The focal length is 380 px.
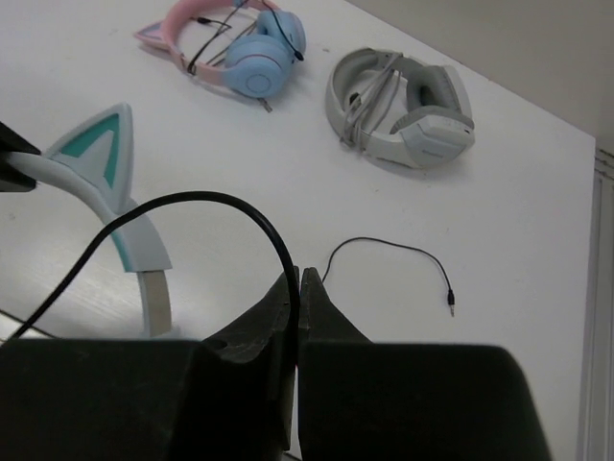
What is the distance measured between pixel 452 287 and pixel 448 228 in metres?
0.088

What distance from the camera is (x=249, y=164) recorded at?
500 mm

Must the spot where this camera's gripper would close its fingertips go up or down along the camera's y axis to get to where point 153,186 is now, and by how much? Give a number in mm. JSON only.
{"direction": "up", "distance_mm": 69}

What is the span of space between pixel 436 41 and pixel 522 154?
257 mm

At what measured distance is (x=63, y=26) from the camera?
515mm

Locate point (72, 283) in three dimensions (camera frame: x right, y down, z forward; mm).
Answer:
(-254, 58, 390)

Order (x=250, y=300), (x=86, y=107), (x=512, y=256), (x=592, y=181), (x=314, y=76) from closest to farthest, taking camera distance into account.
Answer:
1. (x=250, y=300)
2. (x=86, y=107)
3. (x=512, y=256)
4. (x=314, y=76)
5. (x=592, y=181)

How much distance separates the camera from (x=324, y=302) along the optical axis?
10.6 centimetres

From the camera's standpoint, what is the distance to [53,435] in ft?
0.094

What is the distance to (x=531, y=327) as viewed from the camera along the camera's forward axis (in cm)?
50.8

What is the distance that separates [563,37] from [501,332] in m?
0.480

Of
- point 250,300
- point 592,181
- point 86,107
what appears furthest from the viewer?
point 592,181

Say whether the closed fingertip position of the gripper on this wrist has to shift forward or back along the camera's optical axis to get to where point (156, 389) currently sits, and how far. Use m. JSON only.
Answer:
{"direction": "back", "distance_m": 0.118}

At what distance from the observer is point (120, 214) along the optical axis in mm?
175

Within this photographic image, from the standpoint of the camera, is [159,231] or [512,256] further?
[512,256]

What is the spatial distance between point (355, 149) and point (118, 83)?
337 mm

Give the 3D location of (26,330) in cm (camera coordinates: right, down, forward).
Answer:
(-27.5, 9.8, 35.5)

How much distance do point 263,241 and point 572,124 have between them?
0.642m

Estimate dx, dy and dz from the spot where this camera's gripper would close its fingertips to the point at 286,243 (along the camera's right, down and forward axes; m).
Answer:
(-0.030, 0.000, 0.319)

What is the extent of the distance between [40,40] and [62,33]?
0.030m

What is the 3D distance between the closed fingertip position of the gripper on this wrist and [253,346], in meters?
0.076

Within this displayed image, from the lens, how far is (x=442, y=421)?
0.029 meters

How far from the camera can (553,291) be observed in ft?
1.774

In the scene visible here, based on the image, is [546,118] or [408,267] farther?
[546,118]

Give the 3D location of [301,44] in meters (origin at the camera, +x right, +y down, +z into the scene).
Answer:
(-0.019, -0.260, 0.533)

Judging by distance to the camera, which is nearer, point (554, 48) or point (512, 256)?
point (512, 256)

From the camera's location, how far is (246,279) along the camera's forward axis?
17.20 inches
